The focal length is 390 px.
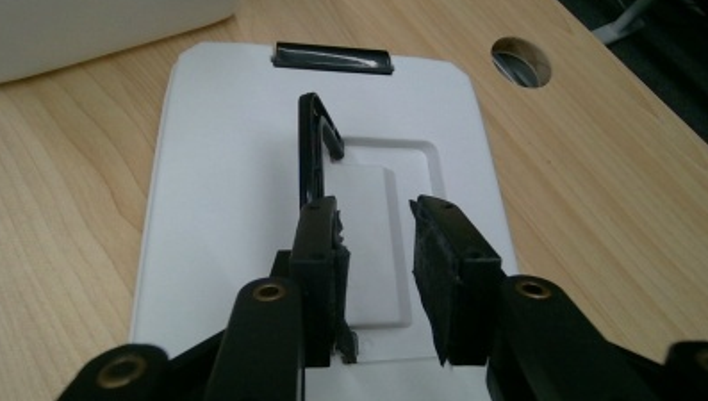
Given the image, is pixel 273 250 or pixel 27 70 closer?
pixel 273 250

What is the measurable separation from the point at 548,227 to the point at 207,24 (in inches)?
9.69

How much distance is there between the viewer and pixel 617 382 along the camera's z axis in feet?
0.174

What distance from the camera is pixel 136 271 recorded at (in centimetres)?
18.2

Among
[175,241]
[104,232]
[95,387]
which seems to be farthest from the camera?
[104,232]

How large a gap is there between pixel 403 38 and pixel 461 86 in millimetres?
73

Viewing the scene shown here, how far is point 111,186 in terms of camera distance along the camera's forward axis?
196 millimetres

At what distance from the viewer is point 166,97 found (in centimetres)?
19.5

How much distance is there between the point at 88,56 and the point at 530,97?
0.938 ft

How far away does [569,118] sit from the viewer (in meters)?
0.282

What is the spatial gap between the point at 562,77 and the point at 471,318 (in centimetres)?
28.3

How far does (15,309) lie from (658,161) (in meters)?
0.395

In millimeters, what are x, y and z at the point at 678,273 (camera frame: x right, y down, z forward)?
(203, 46, 247)

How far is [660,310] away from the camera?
233 mm

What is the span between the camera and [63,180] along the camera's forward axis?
0.192 meters

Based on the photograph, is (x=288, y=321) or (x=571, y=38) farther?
(x=571, y=38)

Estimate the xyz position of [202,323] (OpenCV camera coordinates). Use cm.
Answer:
(-6.1, 5.0, 15.5)

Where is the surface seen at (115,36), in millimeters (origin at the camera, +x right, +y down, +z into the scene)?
(-133, -92, 211)

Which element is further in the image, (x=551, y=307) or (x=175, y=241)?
(x=175, y=241)

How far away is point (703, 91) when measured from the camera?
1.359 m

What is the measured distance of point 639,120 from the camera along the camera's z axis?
29.7cm

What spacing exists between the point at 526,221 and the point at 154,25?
0.249m

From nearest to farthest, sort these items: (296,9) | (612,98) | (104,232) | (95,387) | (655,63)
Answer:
(95,387) < (104,232) < (296,9) < (612,98) < (655,63)
